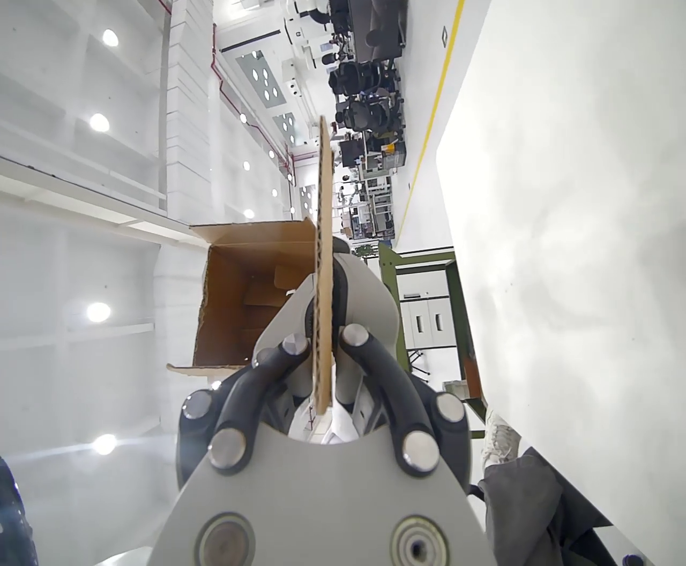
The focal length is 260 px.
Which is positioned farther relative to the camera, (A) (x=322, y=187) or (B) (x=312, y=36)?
(B) (x=312, y=36)

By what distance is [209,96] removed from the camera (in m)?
5.150

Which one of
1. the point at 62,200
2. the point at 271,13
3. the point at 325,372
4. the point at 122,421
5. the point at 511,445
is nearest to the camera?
the point at 325,372

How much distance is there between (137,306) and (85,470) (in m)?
2.133

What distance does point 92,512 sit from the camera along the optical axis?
8.419 feet

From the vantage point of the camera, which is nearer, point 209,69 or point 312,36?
point 312,36

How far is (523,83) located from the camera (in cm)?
26.0

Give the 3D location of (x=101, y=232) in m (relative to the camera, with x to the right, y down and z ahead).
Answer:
(-3.277, -0.504, 3.490)

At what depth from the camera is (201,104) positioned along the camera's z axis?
16.304 ft

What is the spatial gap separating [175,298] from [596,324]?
4.902m

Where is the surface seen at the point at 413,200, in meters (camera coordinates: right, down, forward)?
(1.173, -1.006, 3.744)

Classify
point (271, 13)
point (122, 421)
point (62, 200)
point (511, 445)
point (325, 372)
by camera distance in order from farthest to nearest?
1. point (271, 13)
2. point (122, 421)
3. point (62, 200)
4. point (511, 445)
5. point (325, 372)

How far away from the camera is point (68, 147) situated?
10.149 feet

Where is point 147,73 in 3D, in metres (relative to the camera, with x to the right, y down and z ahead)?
(-3.225, -3.379, 4.198)

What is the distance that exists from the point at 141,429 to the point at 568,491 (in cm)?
469.2

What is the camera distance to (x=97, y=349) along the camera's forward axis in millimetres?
3160

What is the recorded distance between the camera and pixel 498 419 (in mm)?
658

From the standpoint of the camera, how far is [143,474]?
3215 mm

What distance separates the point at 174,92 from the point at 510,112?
5877mm

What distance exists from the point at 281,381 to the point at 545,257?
33.6 centimetres

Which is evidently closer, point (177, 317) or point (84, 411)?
point (84, 411)

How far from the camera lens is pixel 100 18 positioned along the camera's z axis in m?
3.301

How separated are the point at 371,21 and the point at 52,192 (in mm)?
3936
